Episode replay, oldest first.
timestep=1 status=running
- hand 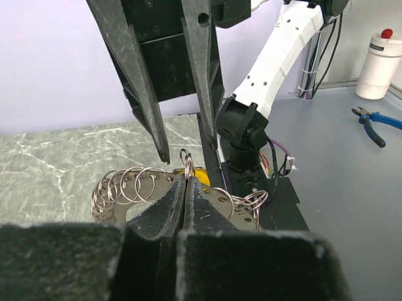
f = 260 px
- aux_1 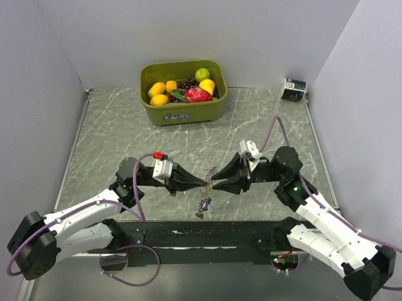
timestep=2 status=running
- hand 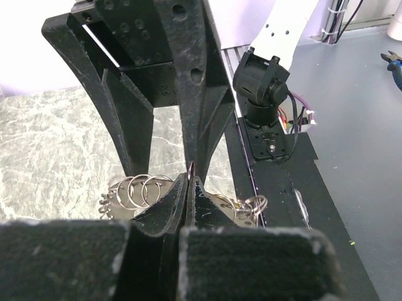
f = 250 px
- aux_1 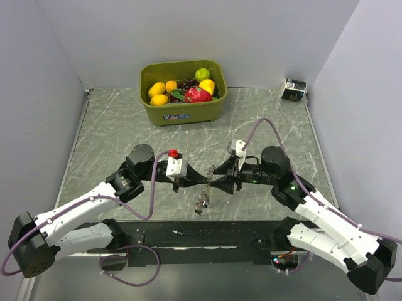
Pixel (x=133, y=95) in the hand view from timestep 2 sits 183 millimetres from the camera.
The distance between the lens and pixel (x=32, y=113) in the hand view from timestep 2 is 633 millimetres.
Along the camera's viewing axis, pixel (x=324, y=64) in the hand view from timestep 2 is 603 millimetres out.
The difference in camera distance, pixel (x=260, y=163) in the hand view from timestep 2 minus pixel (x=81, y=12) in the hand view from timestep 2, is 319 millimetres.
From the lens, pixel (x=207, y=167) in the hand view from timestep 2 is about 172 millimetres away.
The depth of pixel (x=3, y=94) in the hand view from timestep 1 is 675 millimetres.
